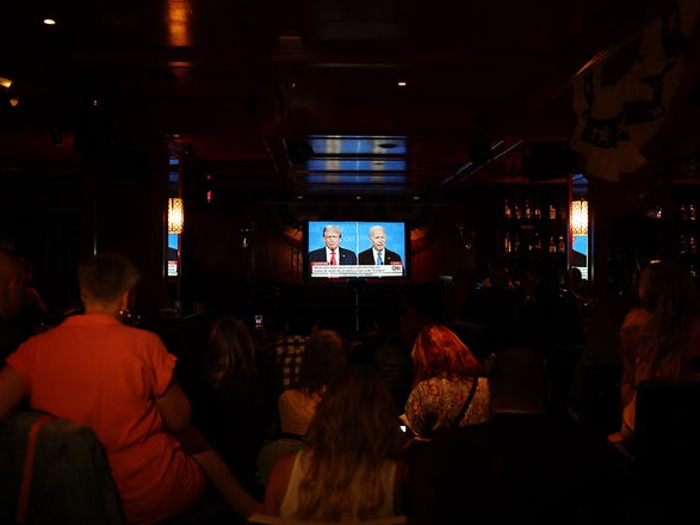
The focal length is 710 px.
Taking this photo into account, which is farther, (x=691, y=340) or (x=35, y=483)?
(x=691, y=340)

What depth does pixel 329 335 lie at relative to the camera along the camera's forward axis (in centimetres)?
361

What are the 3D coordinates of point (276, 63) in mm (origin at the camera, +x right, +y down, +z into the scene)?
(-606, -1627, 5841)

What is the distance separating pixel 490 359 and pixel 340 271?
34.3ft

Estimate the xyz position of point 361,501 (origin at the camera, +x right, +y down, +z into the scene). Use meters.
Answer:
(0.03, 0.63, 1.89)

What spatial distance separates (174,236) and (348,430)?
868 centimetres

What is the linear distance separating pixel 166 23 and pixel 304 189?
917cm

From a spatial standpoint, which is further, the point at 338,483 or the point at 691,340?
the point at 691,340

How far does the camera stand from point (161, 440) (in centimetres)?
221

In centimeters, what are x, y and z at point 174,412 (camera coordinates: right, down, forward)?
(-54, 46, 220)

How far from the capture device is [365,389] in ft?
6.65

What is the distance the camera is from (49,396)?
208 cm

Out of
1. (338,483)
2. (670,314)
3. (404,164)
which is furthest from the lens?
(404,164)

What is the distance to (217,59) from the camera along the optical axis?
576 centimetres

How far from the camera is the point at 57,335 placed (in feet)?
6.88

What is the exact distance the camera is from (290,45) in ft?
17.5

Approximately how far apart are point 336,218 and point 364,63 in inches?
350

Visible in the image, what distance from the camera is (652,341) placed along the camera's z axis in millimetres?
3237

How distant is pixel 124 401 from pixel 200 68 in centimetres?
467

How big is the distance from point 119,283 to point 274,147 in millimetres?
6923

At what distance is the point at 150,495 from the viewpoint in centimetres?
215

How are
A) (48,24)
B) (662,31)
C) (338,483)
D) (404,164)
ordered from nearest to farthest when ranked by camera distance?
(338,483) → (662,31) → (48,24) → (404,164)

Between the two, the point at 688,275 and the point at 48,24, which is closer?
the point at 688,275
